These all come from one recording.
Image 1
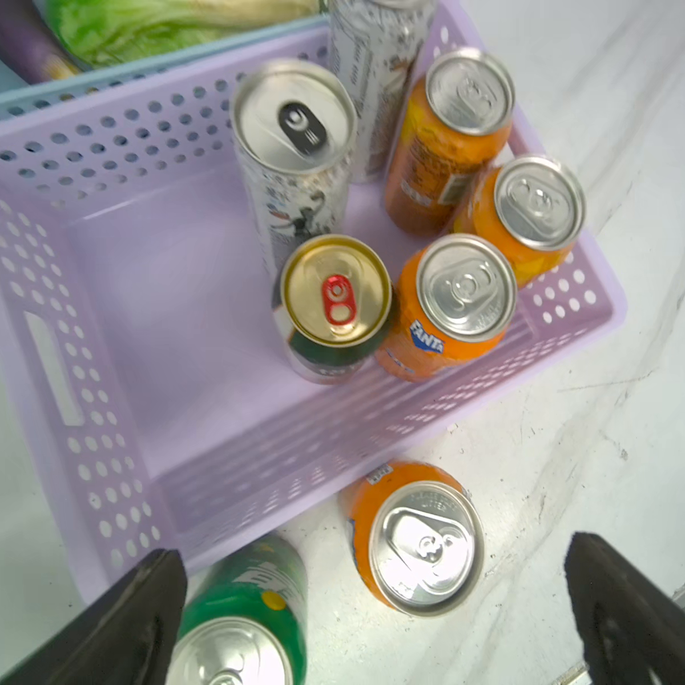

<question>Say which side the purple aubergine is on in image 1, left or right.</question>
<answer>left</answer>
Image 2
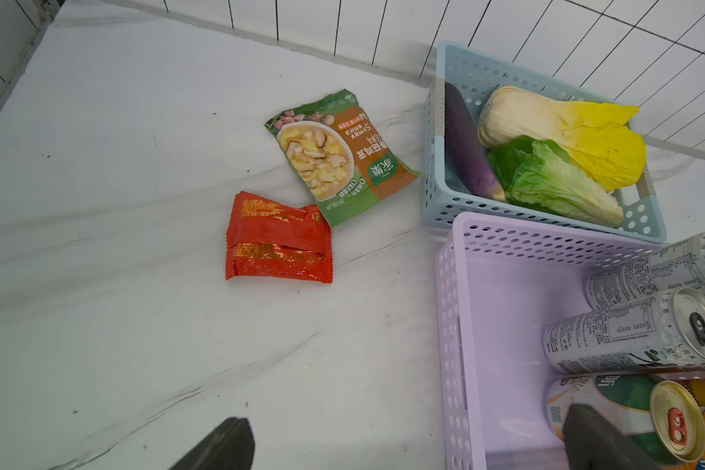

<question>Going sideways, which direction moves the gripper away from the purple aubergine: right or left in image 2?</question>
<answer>left</answer>
